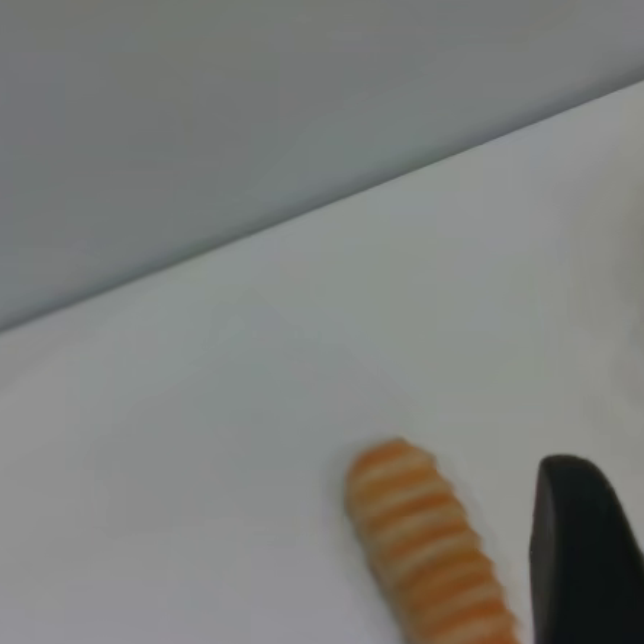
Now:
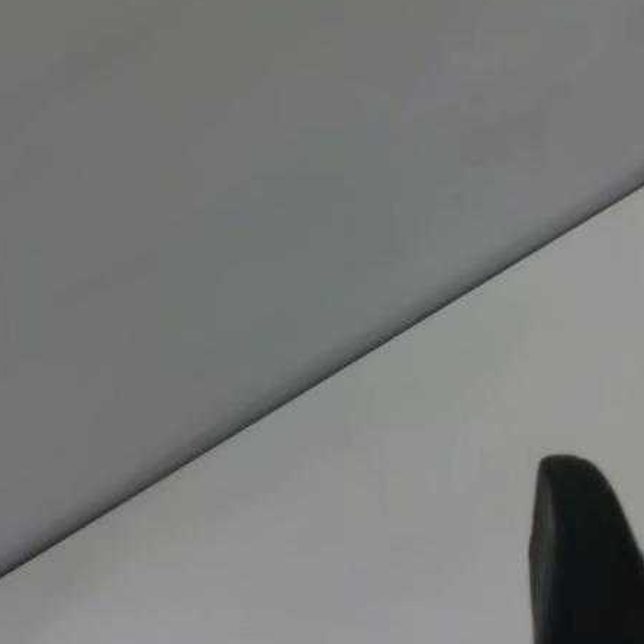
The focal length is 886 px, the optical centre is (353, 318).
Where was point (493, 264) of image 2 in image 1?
[407, 167]
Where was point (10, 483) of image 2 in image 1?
[29, 254]
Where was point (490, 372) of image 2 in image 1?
[390, 233]
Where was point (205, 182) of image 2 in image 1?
[206, 42]
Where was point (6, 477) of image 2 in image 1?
[27, 248]
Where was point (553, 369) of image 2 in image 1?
[434, 236]
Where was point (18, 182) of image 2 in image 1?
[84, 10]
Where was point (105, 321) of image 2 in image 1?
[120, 134]
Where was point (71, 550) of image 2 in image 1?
[64, 318]
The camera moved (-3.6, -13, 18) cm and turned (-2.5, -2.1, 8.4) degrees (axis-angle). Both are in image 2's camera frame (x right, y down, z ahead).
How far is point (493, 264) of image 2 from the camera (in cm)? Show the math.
Same point in image 1: (407, 167)
Lens distortion: small
Without the rotation = (407, 167) rotated by (2.5, 2.1, -8.4) degrees = (414, 118)
Disparity in y = 118 - 264 = -146 px
Pixels from centre = 118 - 318 = -200 px
Depth = (focal length * move down - pixels from centre * move ahead) / disparity = (886 * (-13) - (-200) * 18) / (-146) = (-11518 - (-3600)) / (-146) = -7918 / (-146) = 54.2 cm
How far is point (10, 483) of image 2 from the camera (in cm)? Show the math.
Same point in image 1: (29, 254)
Lens distortion: small
Without the rotation = (29, 254) rotated by (2.5, 2.1, -8.4) degrees = (56, 261)
Disparity in y = 261 - 483 = -222 px
Pixels from centre = 261 - 318 = -57 px
Depth = (focal length * move down - pixels from centre * move ahead) / disparity = (886 * (-13) - (-57) * 18) / (-222) = (-11518 - (-1026)) / (-222) = -10492 / (-222) = 47.3 cm
